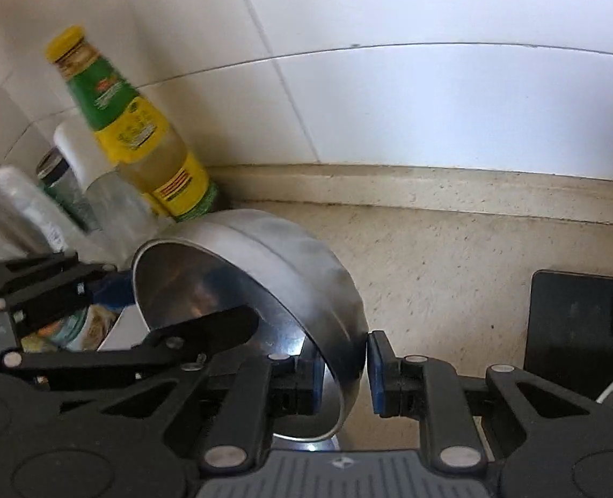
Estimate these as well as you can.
the surface at 22,183 distance from viewpoint (mm) = 282
nearer item, the surface at 371,177 vs the surface at 73,172 = surface at 371,177
the surface at 297,34 depth value (mm) = 265
estimated depth of the surface at 143,297 (mm) = 168
the surface at 370,139 depth (from camera) (mm) = 335
the surface at 254,136 range from camera (mm) = 379
